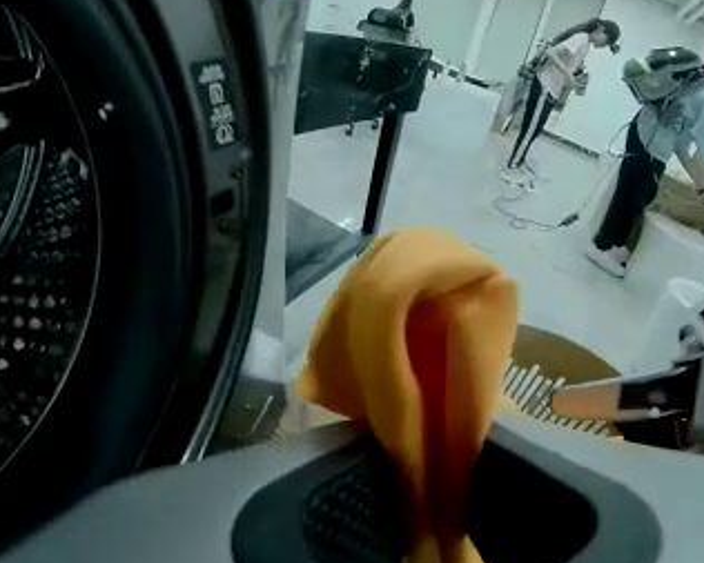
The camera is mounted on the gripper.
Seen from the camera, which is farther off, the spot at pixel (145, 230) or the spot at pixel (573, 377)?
The spot at pixel (573, 377).
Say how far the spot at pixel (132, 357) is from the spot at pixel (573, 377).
19.4 inches.
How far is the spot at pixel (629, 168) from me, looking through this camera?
55.7 inches.
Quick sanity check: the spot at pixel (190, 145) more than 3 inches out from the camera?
Yes.
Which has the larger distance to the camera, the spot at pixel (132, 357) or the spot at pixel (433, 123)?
The spot at pixel (433, 123).
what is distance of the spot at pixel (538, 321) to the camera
50.1 inches.
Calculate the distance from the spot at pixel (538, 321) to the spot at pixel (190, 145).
55.8 inches.
